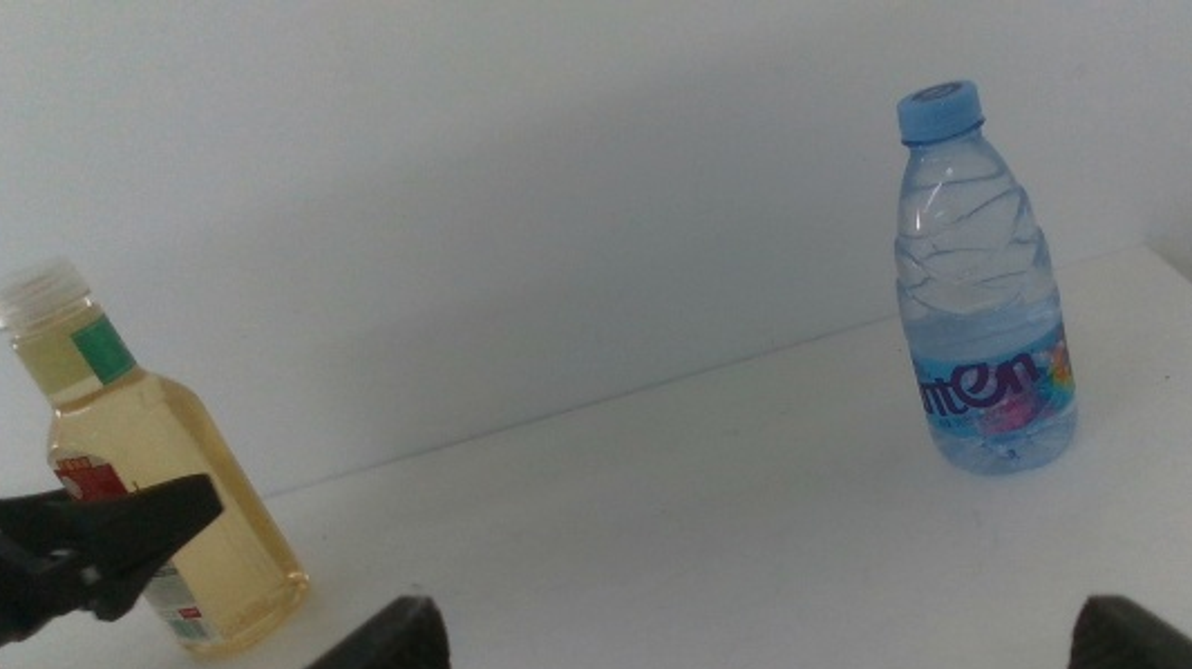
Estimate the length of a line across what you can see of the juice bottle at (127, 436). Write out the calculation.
Physical size ≈ 20.7 cm
Edge pixels: (10, 277), (270, 631)
Size in pixels = √((270 - 10)² + (631 - 277)²) = 439 px
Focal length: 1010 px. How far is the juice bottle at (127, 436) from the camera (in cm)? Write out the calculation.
Distance from the camera = focal length × physical size / size in pixels = 1010 × 20.7 / 439 = 47.6 cm
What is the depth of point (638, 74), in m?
0.564
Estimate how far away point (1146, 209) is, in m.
0.591
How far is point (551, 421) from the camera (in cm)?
65.5
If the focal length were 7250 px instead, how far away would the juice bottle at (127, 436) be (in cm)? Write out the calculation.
Distance from the camera = focal length × physical size / size in pixels = 7250 × 20.7 / 439 = 341.9 cm
